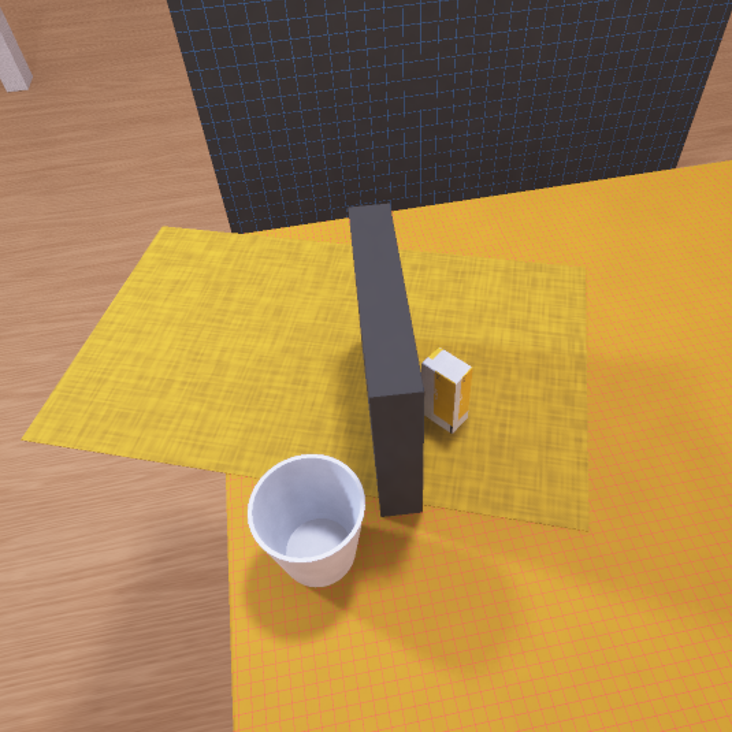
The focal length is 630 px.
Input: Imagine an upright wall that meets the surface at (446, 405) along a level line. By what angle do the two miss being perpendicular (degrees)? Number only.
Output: 90
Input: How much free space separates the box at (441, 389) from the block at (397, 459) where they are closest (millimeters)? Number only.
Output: 13
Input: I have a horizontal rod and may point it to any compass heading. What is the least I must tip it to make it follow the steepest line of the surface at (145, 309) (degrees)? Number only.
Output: 0
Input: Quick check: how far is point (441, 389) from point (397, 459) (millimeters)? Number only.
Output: 102
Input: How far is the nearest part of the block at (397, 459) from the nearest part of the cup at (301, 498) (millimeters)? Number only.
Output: 15
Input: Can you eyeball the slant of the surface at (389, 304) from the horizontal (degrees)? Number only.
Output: 0
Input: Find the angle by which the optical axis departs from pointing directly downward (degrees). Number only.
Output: 39
